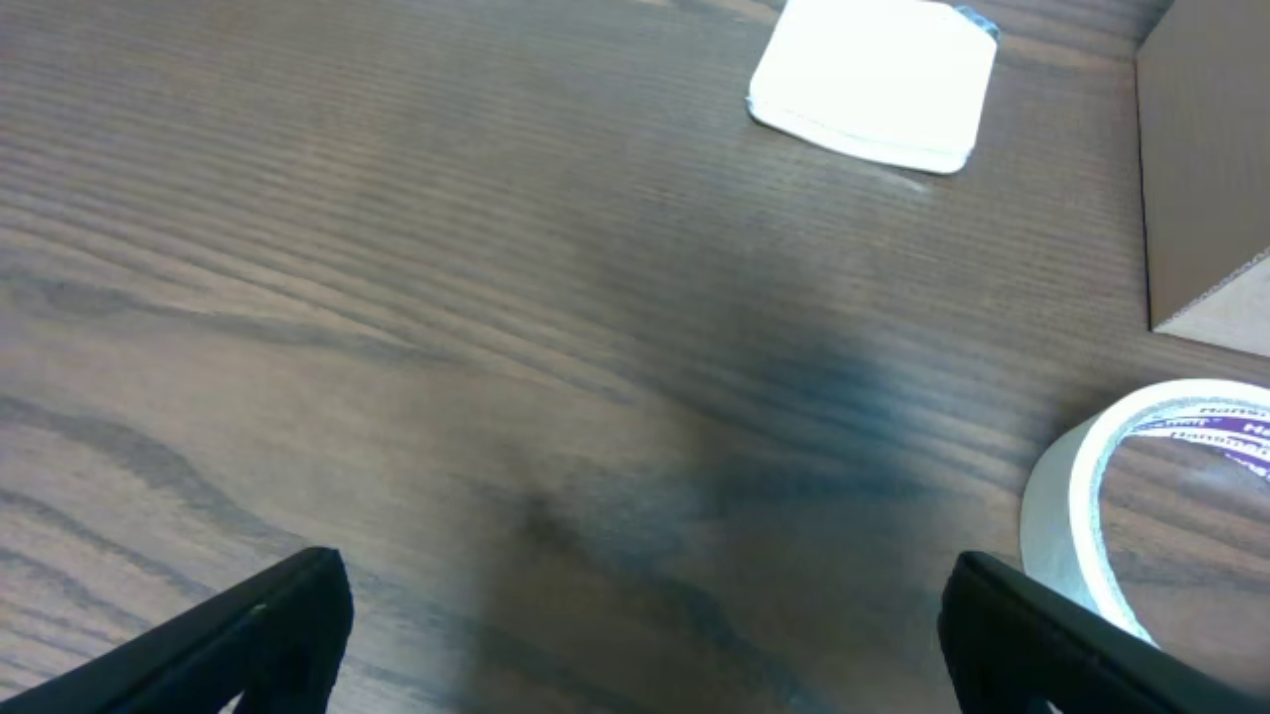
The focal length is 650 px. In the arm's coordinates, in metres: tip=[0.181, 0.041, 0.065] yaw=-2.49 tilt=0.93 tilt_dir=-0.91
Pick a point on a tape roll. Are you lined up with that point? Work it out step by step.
Tape roll: at (1211, 413)
Going straight down, the gripper lands at: (638, 630)
Gap right in the picture ≈ 0.152 m
Gap up in the picture ≈ 0.053 m
Picture right, in the arm's axes = (cos(yaw), sin(yaw)) = (cos(-2.49), sin(-2.49)) = (-0.795, -0.606)
Picture up, in the arm's axes = (-sin(yaw), cos(yaw)) = (0.606, -0.795)
Move = gap right * picture right + gap up * picture up = 0.152 * (-0.795, -0.606) + 0.053 * (0.606, -0.795) = (-0.089, -0.134) m
Target = tip + move = (0.181, 0.041) + (-0.089, -0.134) = (0.092, -0.093) m
Distance to move = sqrt((-0.089)^2 + (-0.134)^2) = 0.161 m
Lined up (within 0.02 m)? 0.161 >= 0.02, so no
